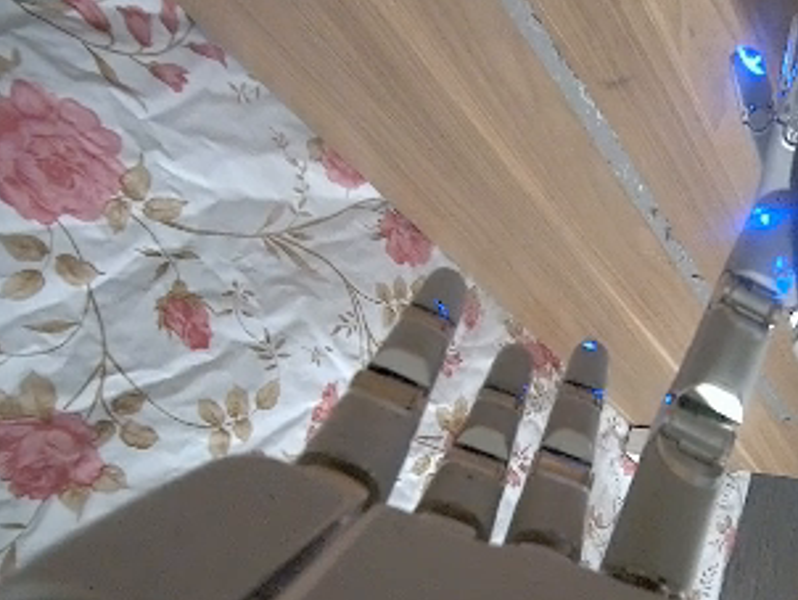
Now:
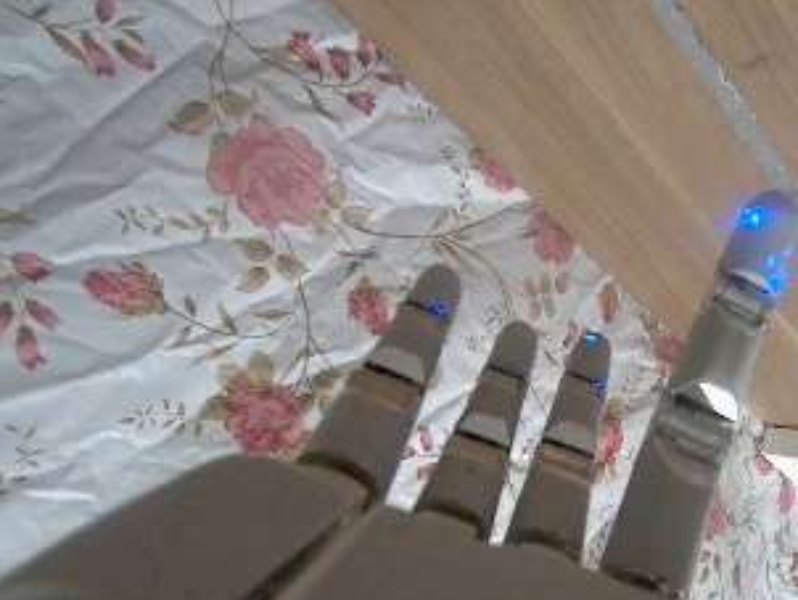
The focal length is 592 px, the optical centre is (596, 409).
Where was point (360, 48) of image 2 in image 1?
[165, 12]
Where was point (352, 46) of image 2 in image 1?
[154, 7]
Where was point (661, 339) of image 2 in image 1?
[529, 345]
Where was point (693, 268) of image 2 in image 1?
[557, 274]
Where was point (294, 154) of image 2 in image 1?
[77, 132]
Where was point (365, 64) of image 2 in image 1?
[173, 31]
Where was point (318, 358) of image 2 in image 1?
[118, 377]
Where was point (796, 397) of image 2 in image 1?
[657, 400]
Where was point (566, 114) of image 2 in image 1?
[419, 112]
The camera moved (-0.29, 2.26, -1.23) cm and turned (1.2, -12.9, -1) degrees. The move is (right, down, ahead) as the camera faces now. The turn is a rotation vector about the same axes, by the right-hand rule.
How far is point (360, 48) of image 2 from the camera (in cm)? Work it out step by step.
In image 1: (165, 12)
Lens distortion: small, but non-square pixels can throw off triangulation
Depth by eye ≈ 50.3 cm
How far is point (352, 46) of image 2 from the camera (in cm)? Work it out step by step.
In image 1: (154, 7)
Lens distortion: small, but non-square pixels can throw off triangulation
Depth by eye ≈ 49.9 cm
